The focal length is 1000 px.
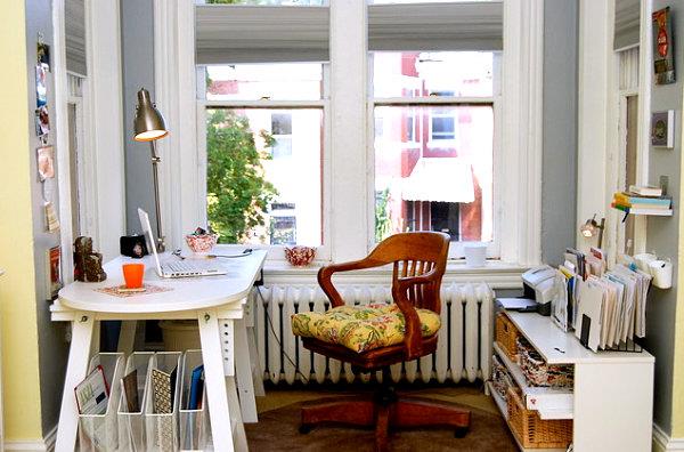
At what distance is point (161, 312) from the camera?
330cm

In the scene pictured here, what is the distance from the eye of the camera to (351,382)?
16.1ft

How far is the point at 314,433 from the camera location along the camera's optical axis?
4285 mm

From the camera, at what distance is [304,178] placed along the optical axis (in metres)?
5.02

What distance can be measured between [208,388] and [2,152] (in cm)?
110

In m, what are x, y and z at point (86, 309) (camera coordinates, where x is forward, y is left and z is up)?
(3.30, 0.85, -0.28)

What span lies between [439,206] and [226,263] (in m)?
1.29

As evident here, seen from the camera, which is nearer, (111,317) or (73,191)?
(111,317)

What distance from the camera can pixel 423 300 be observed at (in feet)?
14.5

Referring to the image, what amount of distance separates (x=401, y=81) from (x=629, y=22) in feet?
4.06

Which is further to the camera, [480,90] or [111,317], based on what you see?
[480,90]

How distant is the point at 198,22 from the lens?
4.86 metres

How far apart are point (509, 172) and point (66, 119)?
7.13ft

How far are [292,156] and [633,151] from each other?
1.68 m

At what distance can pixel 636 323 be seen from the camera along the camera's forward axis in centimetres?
375

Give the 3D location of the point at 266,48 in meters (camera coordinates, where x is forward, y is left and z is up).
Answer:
(4.89, 0.37, 0.87)

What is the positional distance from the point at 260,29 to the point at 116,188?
1041 mm

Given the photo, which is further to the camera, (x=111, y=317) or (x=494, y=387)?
(x=494, y=387)

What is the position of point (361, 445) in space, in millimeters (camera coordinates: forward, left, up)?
(4125, -82, -907)

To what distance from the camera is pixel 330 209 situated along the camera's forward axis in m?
4.98

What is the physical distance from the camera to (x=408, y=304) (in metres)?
3.96
